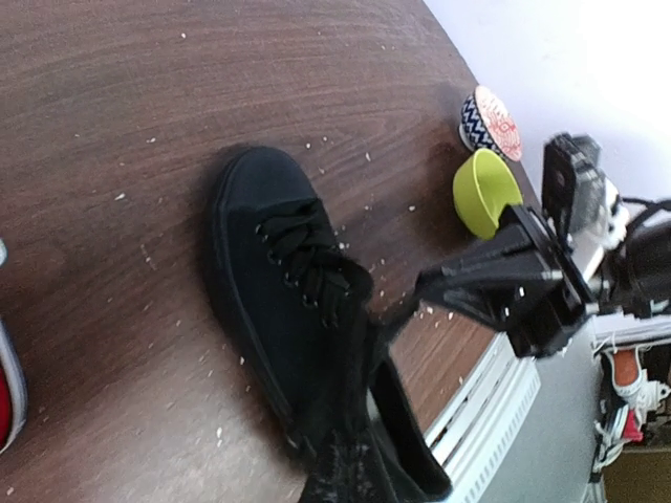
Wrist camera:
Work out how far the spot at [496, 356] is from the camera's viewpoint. From the lens, the spot at [496, 356] is about 38.7 cm away.
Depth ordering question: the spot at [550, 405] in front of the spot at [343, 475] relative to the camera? Nope.
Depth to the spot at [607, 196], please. Measured from the camera, the spot at [607, 196] is 15.1 cm away.
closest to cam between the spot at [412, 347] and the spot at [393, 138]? Of the spot at [412, 347] and the spot at [393, 138], the shallower in depth is the spot at [412, 347].
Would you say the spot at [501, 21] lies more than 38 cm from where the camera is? Yep.
